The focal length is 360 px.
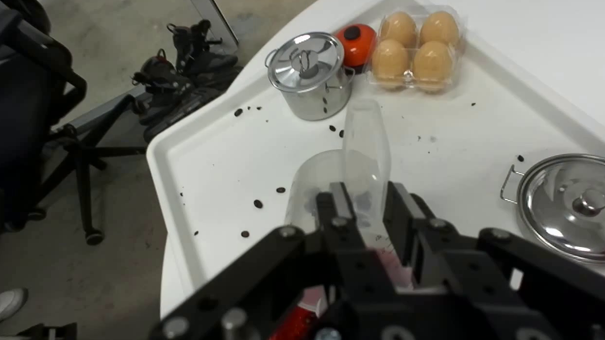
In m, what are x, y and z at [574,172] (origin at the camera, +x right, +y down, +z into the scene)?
(0.239, 0.002, 0.315)

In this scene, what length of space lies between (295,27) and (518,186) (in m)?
0.40

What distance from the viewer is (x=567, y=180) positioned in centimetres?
31.3

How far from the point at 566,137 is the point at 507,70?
99 millimetres

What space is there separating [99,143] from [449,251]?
6.315 feet

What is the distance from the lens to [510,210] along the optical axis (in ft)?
1.16

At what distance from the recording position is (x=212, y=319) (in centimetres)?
8.5

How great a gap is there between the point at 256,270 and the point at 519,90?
41.6 cm

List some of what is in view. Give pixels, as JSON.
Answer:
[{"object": "clear box", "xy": [410, 77]}]

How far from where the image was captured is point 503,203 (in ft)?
1.17

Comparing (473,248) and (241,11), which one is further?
(241,11)

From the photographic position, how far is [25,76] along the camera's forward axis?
1.09m

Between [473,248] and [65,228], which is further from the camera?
[65,228]

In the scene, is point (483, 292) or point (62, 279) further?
point (62, 279)

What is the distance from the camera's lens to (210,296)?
0.09 metres

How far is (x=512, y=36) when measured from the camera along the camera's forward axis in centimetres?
45.1

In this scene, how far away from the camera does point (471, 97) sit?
1.391 ft

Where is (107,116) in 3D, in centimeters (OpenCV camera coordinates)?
(-87.4, -23.9, 158.4)
